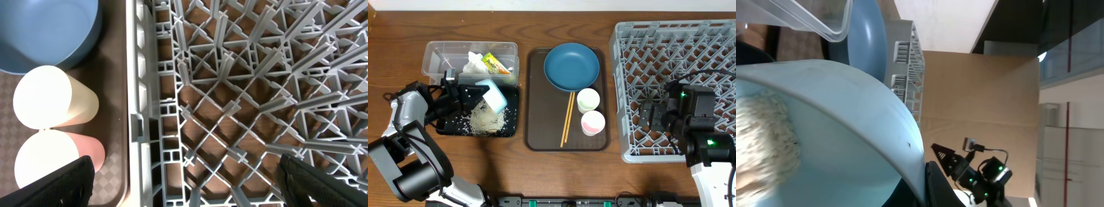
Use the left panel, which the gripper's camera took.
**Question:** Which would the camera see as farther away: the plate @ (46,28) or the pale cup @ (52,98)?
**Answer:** plate

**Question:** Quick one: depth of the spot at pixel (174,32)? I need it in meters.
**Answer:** 0.302

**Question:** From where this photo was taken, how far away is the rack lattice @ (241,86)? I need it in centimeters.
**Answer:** 28.1

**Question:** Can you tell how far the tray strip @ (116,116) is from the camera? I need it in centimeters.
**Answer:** 29.5

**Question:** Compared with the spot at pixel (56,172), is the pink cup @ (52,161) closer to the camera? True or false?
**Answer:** False

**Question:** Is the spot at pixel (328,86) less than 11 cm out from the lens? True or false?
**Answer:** False

